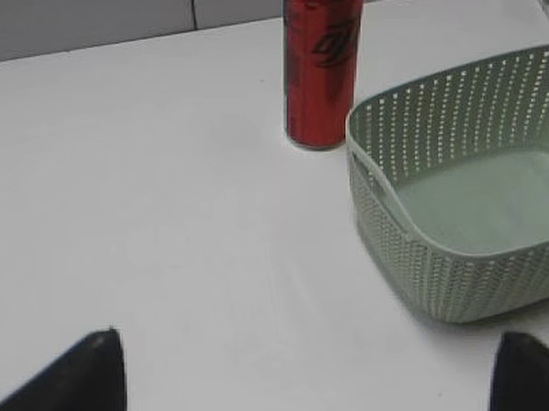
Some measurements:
Q: How much distance separates the camera from the point at (540, 85), in centimetres? Answer in JSON.
A: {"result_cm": 50.7}
Q: Estimate how far the point at (86, 213) lies from the point at (414, 262) in the physical scene. I need it in centimetres. Answer in JSON.
A: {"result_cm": 25.3}
Q: From this vantage point, how far off is the basket @ (530, 189), in centimetres? Answer in JSON.
A: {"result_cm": 50.6}
